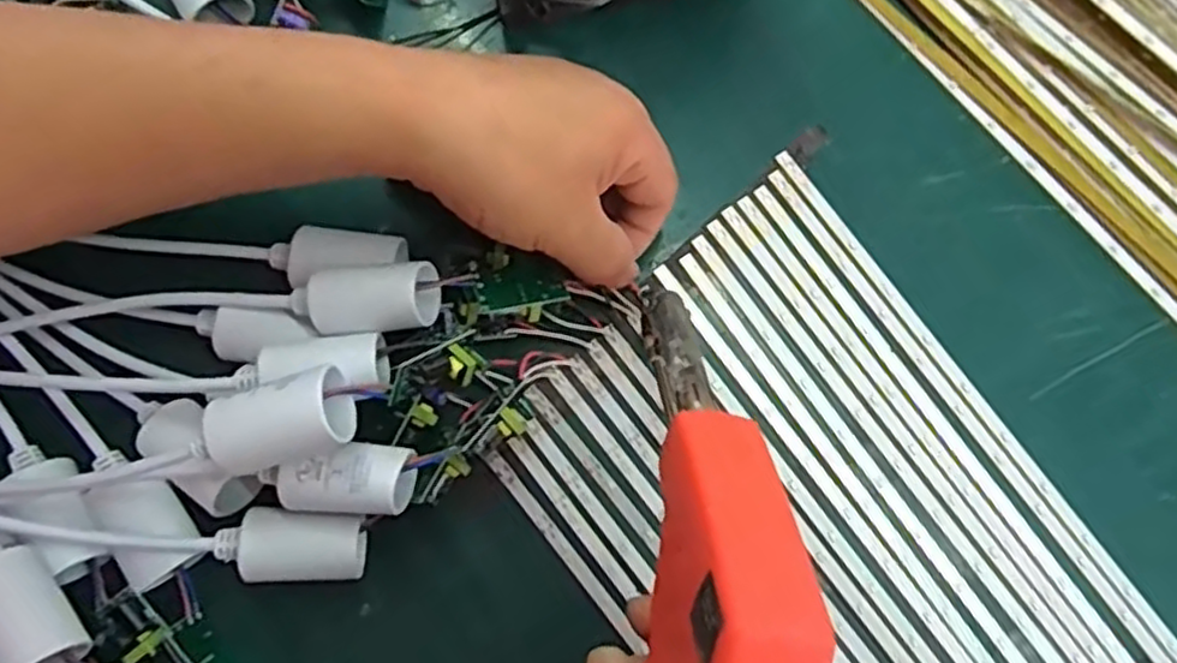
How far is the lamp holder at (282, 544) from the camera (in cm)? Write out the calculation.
Endpoints: (216, 545), (366, 544)
True size ≈ 5.8 cm
Size in pixels = √((366 - 216)² + (545 - 544)²) = 150 px
Focal length ≈ 820 px
Distance from the camera = focal length · true size / size in pixels = 820 · 5.8 / 150 = 31.7 cm
